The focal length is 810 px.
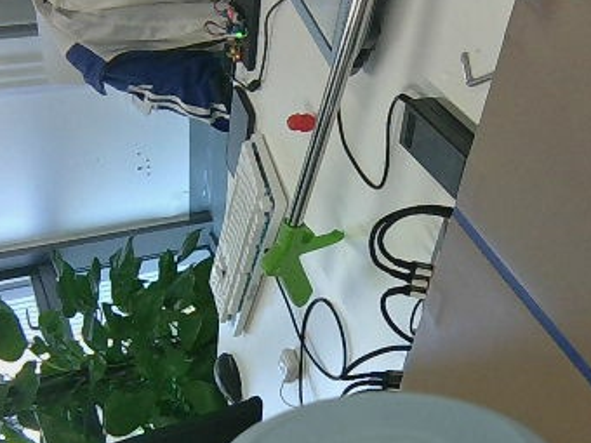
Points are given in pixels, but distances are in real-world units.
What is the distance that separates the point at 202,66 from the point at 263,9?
0.41m

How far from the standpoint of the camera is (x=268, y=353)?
4.475ft

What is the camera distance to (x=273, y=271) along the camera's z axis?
95.0cm

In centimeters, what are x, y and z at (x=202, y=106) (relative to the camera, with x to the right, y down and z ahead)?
(-17.2, -21.1, 153.1)

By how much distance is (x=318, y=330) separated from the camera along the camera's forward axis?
1.13 metres

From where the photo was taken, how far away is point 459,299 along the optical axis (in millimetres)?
632

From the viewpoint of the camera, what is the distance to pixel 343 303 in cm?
103.1

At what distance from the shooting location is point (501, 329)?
58.4cm

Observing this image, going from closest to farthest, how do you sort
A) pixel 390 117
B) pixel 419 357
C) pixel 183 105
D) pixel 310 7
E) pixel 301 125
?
pixel 419 357 → pixel 390 117 → pixel 310 7 → pixel 301 125 → pixel 183 105

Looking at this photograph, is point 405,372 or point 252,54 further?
point 252,54

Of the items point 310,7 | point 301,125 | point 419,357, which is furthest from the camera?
point 301,125

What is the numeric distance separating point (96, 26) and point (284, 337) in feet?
2.01

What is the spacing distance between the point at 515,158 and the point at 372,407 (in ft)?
1.41

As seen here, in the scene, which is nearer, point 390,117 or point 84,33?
point 390,117

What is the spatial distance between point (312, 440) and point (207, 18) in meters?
1.37

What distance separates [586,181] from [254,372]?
1060mm

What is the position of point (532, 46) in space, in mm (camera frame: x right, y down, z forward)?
(146, -107, 503)

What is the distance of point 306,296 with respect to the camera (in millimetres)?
1024

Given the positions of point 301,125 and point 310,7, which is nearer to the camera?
point 310,7

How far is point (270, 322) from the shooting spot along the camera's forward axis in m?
1.33

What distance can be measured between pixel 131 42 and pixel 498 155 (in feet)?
3.33

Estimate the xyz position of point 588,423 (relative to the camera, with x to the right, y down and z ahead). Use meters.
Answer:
(0.190, 0.131, 0.510)

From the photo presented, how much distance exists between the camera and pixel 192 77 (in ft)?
4.92
